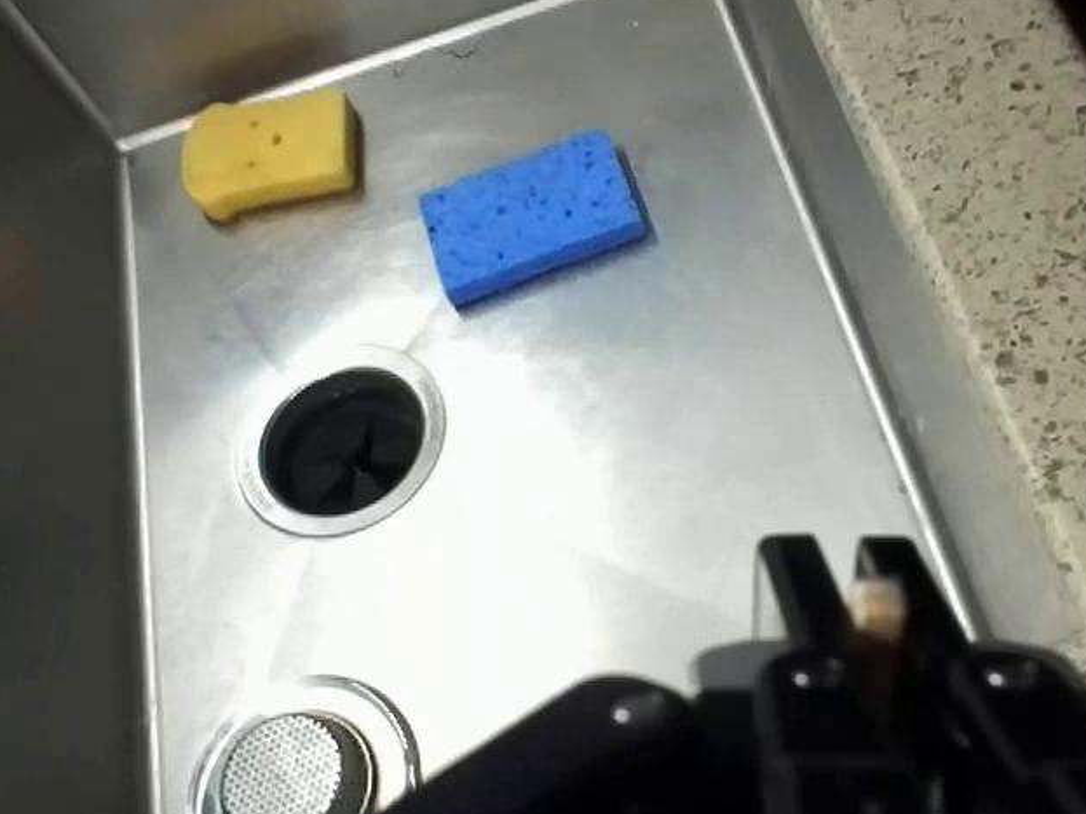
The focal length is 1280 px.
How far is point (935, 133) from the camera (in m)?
0.483
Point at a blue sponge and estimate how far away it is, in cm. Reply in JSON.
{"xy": [544, 211], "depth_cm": 68.3}
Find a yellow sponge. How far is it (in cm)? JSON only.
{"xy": [265, 145], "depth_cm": 73.9}
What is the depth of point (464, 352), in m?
0.678
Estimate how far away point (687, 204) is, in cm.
68.6
